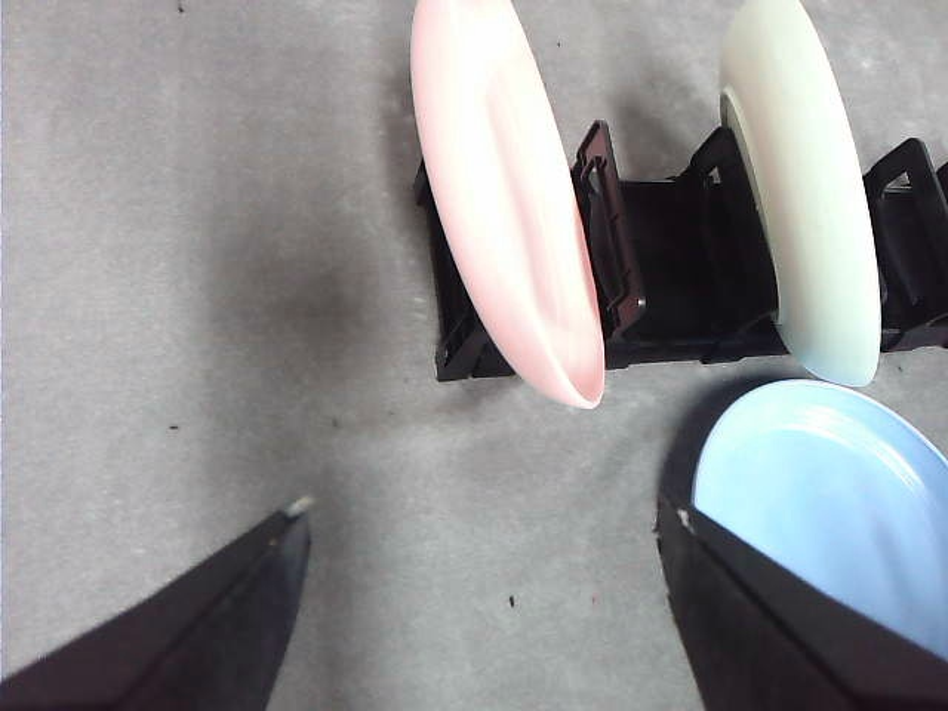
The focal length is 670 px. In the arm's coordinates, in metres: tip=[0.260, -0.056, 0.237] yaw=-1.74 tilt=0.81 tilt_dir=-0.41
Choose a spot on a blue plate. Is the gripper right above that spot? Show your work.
Blue plate: at (815, 473)
Going straight down, the gripper lands at: (380, 604)
Error right in the picture ≈ 0.246 m
Error up in the picture ≈ 0.073 m
Picture right, in the arm's axes = (cos(yaw), sin(yaw)) = (cos(-1.74), sin(-1.74)) = (-0.168, -0.986)
Picture up, in the arm's axes = (-sin(yaw), cos(yaw)) = (0.986, -0.168)
Move = error right × picture right + error up × picture up = 0.246 × (-0.168, -0.986) + 0.073 × (0.986, -0.168) = (0.031, -0.255) m
New position = tip + move = (0.260, -0.056) + (0.031, -0.255) = (0.291, -0.311) m
Distance to move = √(0.031² + (-0.255)²) = 0.257 m
Lined up (within 0.02 m)? 0.257 ≥ 0.02, so no
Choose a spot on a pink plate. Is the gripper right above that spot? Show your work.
Pink plate: at (495, 162)
Going straight down, the gripper lands at: (380, 604)
Error right in the picture ≈ 0.017 m
Error up in the picture ≈ 0.131 m
Picture right, in the arm's axes = (cos(yaw), sin(yaw)) = (cos(-1.74), sin(-1.74)) = (-0.168, -0.986)
Picture up, in the arm's axes = (-sin(yaw), cos(yaw)) = (0.986, -0.168)
Move = error right × picture right + error up × picture up = 0.017 × (-0.168, -0.986) + 0.131 × (0.986, -0.168) = (0.126, -0.039) m
New position = tip + move = (0.260, -0.056) + (0.126, -0.039) = (0.386, -0.095) m
Distance to move = √(0.126² + (-0.039)²) = 0.132 m
Lined up (within 0.02 m)? 0.132 ≥ 0.02, so no
